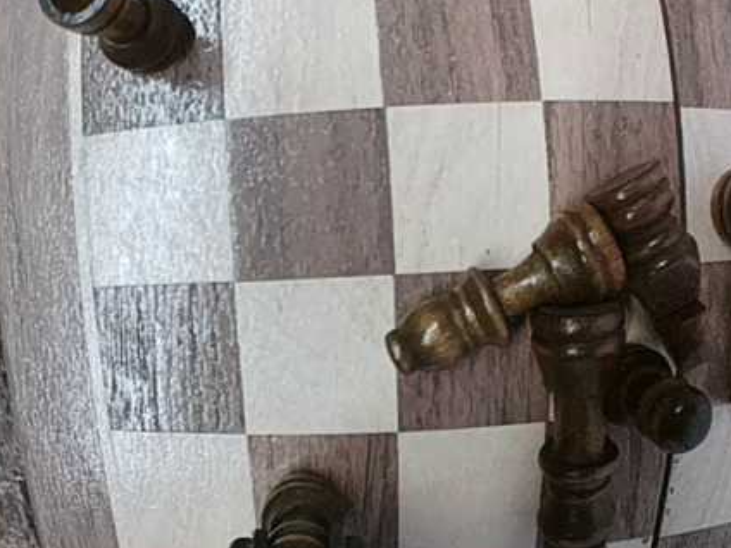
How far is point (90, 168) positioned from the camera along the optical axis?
106 mm

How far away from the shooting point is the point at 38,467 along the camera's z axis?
0.11 m

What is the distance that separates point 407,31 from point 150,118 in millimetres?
51

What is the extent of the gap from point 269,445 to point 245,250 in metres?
0.04

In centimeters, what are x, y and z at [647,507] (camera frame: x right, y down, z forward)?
(6.3, 5.1, 11.4)

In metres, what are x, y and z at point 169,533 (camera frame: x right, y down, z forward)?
(-0.041, 0.057, 0.116)

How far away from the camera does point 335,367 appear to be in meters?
0.11

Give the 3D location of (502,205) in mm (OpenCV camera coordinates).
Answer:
(25, -12, 106)

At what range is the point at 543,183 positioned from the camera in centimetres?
10.6

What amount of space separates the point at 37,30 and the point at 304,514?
0.361ft

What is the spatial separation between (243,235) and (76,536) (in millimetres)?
82

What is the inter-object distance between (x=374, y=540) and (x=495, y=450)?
3.1cm

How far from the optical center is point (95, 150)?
0.347ft

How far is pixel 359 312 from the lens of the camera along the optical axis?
0.11m

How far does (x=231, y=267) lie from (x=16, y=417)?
63 millimetres

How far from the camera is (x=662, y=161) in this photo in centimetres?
10.5

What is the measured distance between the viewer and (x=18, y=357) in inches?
4.39

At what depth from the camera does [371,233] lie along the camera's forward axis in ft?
0.35
